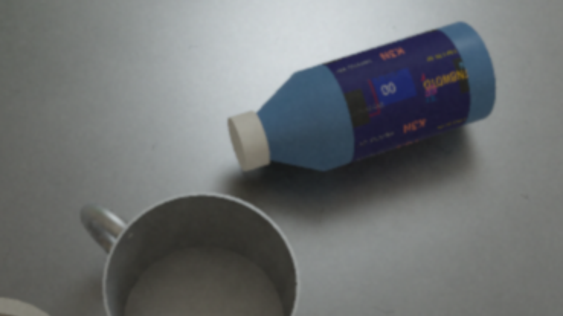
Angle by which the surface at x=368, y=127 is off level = 53 deg
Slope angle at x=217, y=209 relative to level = 89 deg
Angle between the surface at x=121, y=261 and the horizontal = 89 deg
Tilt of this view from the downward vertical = 28 deg
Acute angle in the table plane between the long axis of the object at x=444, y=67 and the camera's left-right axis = 21 deg
